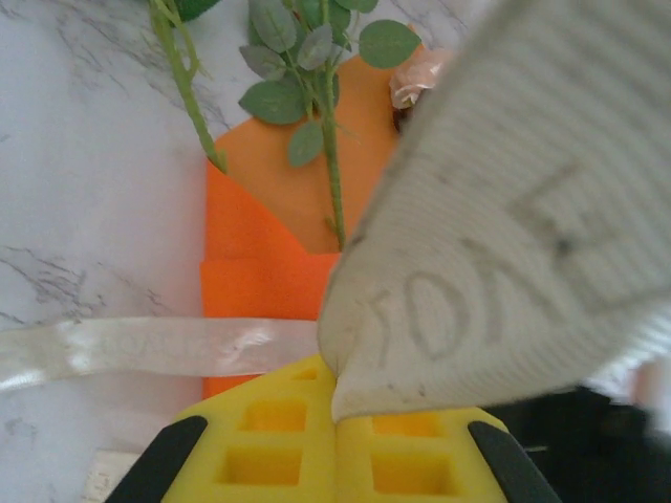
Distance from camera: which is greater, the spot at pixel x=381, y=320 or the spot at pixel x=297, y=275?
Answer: spot at pixel x=297, y=275
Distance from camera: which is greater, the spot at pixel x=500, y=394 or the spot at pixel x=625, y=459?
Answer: spot at pixel x=625, y=459
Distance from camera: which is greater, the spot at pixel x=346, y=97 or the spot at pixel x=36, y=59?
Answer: spot at pixel x=346, y=97
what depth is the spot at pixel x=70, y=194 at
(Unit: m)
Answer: 0.190
